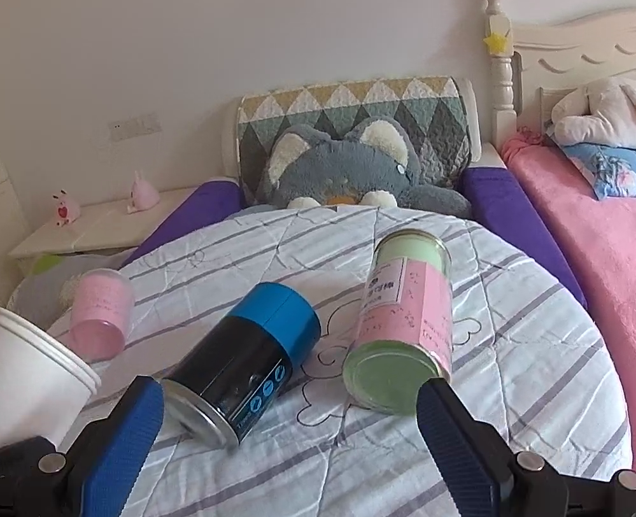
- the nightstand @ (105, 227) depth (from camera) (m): 1.294
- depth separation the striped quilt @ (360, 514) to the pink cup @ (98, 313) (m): 0.125
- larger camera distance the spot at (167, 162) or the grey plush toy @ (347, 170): spot at (167, 162)
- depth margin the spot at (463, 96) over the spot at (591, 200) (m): 0.259
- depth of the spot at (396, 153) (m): 0.949
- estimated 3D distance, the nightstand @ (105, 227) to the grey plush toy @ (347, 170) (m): 0.924
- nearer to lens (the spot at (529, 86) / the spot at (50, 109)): spot at (529, 86)
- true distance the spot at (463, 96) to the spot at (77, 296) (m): 1.050
